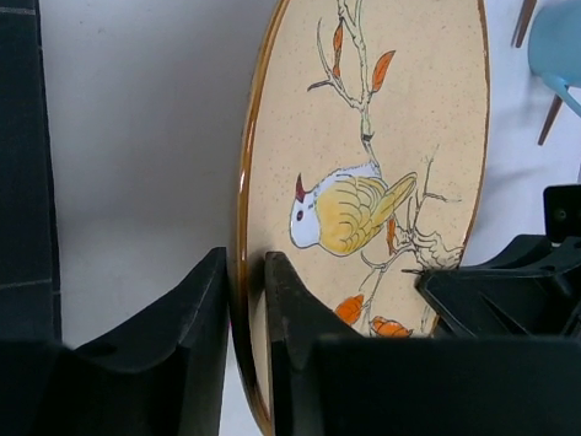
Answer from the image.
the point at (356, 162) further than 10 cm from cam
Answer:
Yep.
